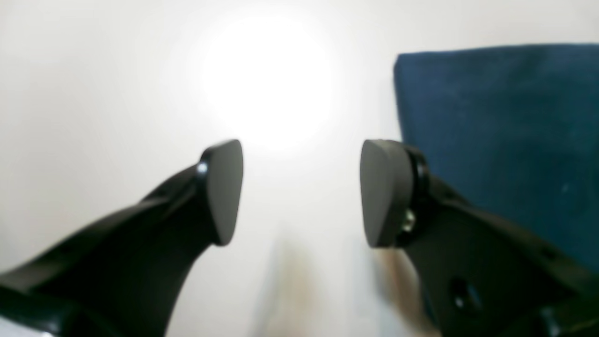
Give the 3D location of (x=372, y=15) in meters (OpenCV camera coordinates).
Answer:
(0.052, -0.119, 0.193)

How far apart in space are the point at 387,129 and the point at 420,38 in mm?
74

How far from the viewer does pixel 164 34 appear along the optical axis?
208 mm

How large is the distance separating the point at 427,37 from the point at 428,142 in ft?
0.265

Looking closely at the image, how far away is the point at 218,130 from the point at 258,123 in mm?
31

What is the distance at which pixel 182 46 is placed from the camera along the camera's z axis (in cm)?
20.5

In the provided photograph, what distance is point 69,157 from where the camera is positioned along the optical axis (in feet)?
0.666

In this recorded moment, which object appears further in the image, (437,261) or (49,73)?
(49,73)

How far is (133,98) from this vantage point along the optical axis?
20.4 cm

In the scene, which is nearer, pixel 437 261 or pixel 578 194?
pixel 437 261

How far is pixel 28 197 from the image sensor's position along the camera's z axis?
20.1cm

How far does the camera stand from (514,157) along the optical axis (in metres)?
0.167

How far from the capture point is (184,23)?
207 mm

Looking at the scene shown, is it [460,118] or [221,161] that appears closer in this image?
[221,161]

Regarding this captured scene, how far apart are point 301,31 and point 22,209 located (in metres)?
0.265

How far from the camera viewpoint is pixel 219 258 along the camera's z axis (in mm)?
183

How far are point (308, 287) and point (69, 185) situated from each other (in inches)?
8.00

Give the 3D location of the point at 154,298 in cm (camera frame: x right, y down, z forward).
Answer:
(-3.9, 3.3, 6.5)

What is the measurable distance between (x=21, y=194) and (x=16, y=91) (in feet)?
0.295

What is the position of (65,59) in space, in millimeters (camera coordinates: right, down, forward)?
(-204, -96, 213)

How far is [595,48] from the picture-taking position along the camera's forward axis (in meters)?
0.165
